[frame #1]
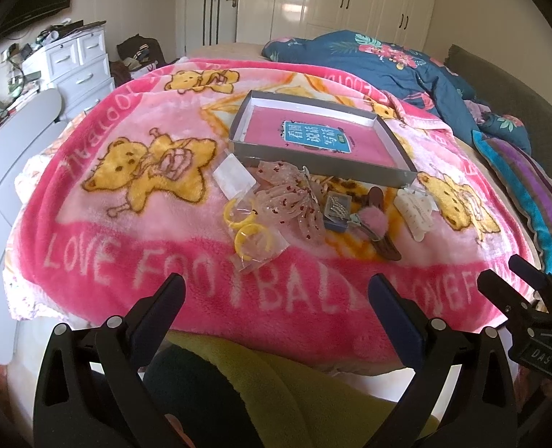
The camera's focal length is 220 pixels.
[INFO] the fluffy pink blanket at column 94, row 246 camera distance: 18.6 centimetres
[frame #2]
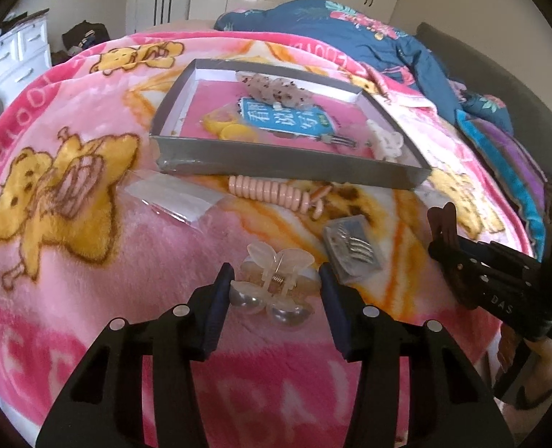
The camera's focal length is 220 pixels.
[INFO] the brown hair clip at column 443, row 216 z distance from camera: 15.4 centimetres
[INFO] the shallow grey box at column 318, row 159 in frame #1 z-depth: 29.8 centimetres
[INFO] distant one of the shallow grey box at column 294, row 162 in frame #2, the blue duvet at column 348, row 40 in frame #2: The blue duvet
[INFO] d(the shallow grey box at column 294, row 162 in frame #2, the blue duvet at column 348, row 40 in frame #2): 55.4 centimetres
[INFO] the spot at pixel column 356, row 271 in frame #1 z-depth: 22.5 centimetres
